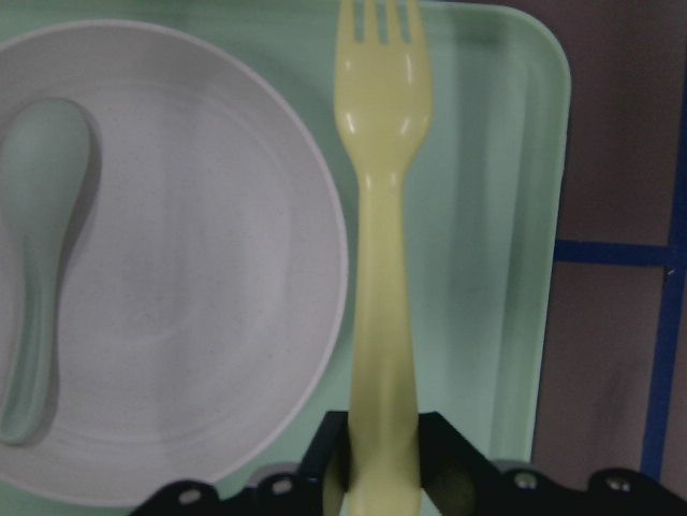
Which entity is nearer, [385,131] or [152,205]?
[385,131]

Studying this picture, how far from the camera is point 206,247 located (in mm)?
224

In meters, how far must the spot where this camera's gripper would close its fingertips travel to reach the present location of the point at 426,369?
0.07

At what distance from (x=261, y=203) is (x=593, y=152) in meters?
0.15

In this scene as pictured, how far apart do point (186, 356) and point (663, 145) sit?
0.24m

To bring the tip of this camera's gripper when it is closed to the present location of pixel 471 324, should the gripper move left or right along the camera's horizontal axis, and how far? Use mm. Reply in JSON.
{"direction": "right", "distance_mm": 45}

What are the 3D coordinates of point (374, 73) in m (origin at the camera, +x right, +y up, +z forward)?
(0.010, 0.063, 0.169)

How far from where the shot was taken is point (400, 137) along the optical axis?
0.539 feet

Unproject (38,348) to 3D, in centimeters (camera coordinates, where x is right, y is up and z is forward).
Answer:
(-14.1, -4.1, 22.9)

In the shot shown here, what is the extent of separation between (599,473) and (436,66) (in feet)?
0.58

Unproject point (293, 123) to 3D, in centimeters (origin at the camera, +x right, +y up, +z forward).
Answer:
(-2.1, 5.6, 20.4)

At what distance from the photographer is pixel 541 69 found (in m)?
0.22

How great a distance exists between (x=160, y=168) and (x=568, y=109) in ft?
0.59

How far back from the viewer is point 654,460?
0.23 metres

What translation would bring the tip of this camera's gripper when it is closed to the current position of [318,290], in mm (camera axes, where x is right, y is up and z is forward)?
(-24, 45, 51)

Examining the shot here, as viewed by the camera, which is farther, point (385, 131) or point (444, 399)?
point (444, 399)

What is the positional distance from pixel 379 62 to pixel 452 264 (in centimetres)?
9.6

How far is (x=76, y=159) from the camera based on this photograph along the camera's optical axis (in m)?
0.21

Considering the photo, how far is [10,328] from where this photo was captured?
229mm

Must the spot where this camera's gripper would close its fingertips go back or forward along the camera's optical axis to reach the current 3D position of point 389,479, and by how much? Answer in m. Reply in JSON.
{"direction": "back", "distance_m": 0.023}

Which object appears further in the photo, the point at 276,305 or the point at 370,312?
the point at 276,305

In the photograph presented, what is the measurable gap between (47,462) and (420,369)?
0.574ft

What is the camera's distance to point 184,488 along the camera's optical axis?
10.8 cm

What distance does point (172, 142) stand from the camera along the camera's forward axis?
22.0cm

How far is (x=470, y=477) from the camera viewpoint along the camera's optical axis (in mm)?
112
